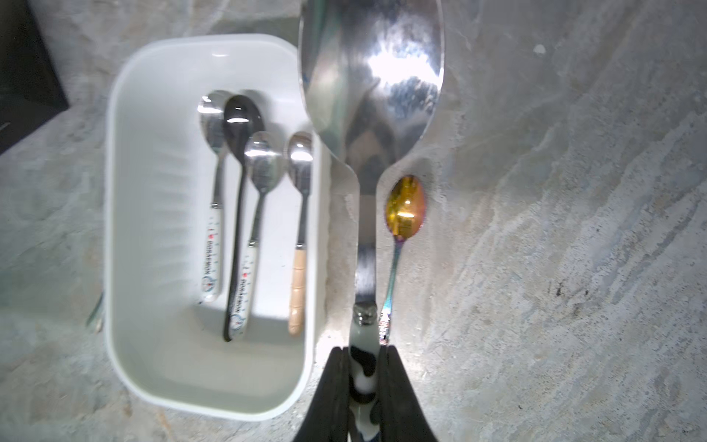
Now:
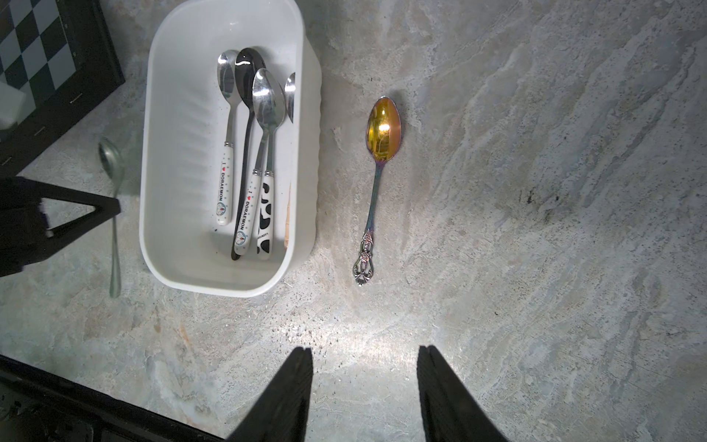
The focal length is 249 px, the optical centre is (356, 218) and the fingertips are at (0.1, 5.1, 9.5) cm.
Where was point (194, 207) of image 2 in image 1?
[173, 280]
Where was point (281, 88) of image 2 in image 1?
[284, 152]
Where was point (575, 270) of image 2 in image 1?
[600, 367]
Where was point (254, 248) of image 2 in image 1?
[254, 332]
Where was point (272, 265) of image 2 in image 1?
[273, 351]
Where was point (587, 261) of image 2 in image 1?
[612, 358]
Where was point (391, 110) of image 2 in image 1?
[415, 189]
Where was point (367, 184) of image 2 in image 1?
[384, 262]
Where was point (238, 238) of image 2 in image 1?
[233, 321]
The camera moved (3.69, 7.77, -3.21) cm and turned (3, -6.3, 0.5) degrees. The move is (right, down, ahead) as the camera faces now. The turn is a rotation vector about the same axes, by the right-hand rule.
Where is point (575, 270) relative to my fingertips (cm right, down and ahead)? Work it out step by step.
In image 1: (600, 367)
Lens distortion: small
With the camera's turn undone = (600, 367) rotated by (-3, 6.3, -0.5) degrees = (673, 404)
Disparity in y = 404 - 270 = 134 px
Pixels from centre = 404 - 218 = 186 px
Depth = (focal length * move down - pixels from centre * move ahead) / disparity = (249 * 7.77 - 186 * (-3.21)) / 134 = (1934.73 - (-597.06)) / 134 = 2531.79 / 134 = 18.9 cm
Right of the camera ≈ 16.7 cm
Down from the camera ≈ 3.7 cm
From the fingertips = (right, down, depth) - fingertips = (16.7, 3.7, 18.9) - (0.1, 5.1, 9.5) = (16.6, -1.4, 9.4) cm
Between the fingers? no
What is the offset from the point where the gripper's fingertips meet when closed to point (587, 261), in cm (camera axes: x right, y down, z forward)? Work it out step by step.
In image 1: (612, 358)
Lens distortion: small
With the camera's turn undone = (612, 358) rotated by (-3, 6.3, -0.5) degrees = (688, 394)
Disparity in y = 394 - 261 = 133 px
Pixels from centre = 394 - 218 = 176 px
Depth = (focal length * move down - pixels from centre * move ahead) / disparity = (249 * 7.77 - 176 * (-3.21)) / 133 = (1934.73 - (-564.96)) / 133 = 2499.69 / 133 = 18.8 cm
Right of the camera ≈ 17.5 cm
Down from the camera ≈ 3.0 cm
From the fingertips = (right, down, depth) - fingertips = (17.5, 3.0, 18.8) - (0.1, 5.1, 9.5) = (17.4, -2.1, 9.3) cm
Between the fingers? no
